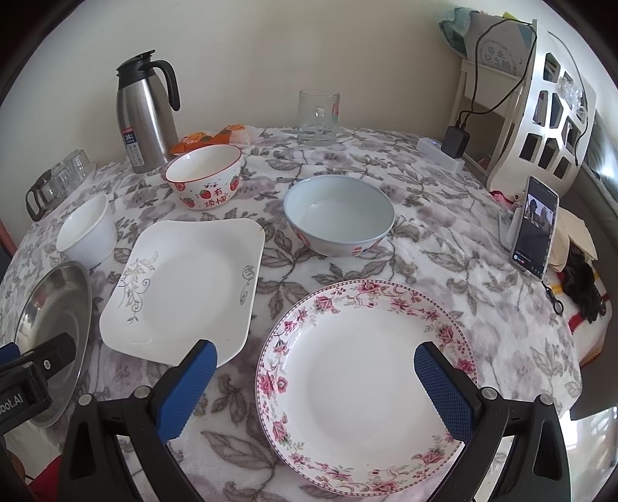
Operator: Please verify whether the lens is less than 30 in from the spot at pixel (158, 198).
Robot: Yes
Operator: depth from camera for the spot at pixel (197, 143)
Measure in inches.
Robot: Close to 15.5 in.
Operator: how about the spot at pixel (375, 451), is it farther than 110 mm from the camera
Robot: Yes
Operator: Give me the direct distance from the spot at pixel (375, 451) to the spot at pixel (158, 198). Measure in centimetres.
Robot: 45.4 cm or so.
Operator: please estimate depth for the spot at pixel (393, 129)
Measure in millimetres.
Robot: About 564 mm from the camera.
